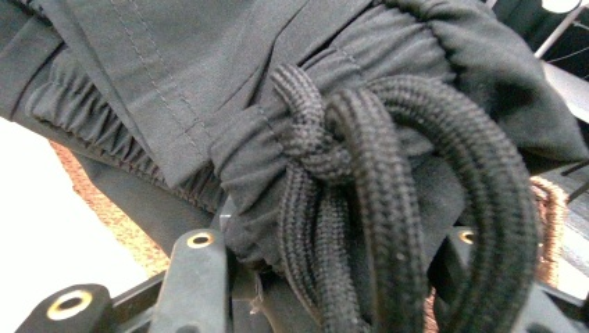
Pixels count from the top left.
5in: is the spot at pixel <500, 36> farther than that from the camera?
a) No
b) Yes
a)

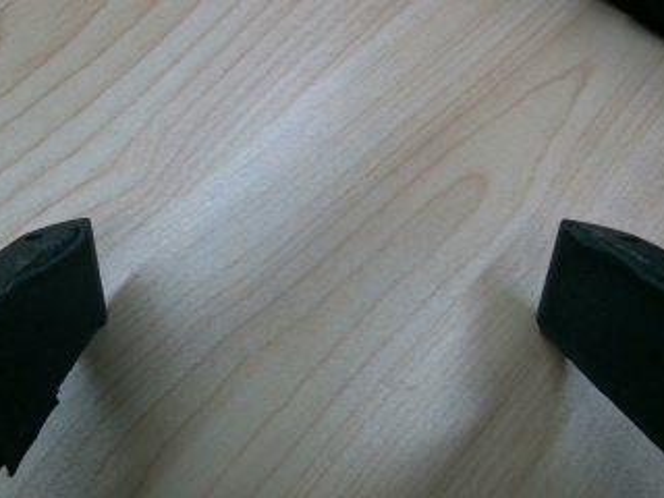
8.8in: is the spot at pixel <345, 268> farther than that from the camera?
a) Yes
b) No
b)

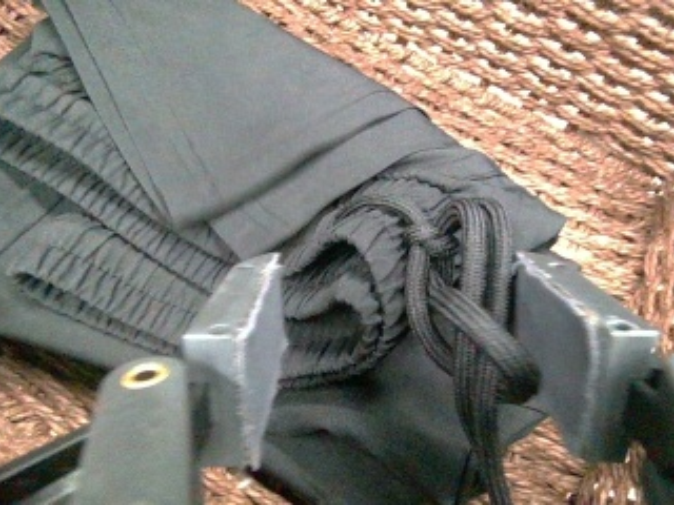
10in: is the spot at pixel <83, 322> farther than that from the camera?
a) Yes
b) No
b)

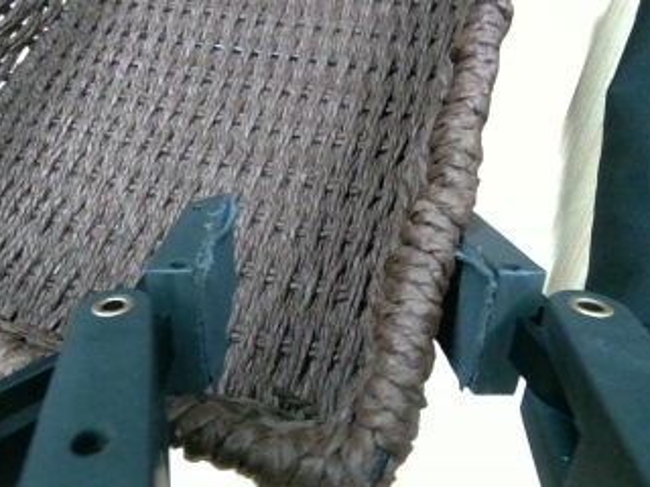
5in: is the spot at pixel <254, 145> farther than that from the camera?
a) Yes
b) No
a)

